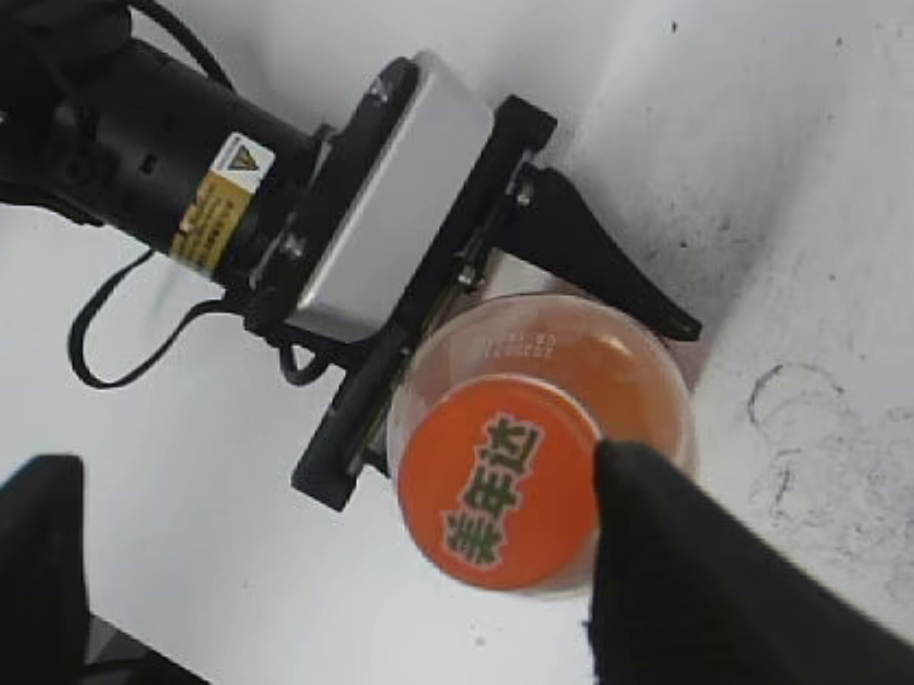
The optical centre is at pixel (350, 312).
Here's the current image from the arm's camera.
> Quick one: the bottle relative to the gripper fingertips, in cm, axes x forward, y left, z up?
2.9, -2.3, 1.2
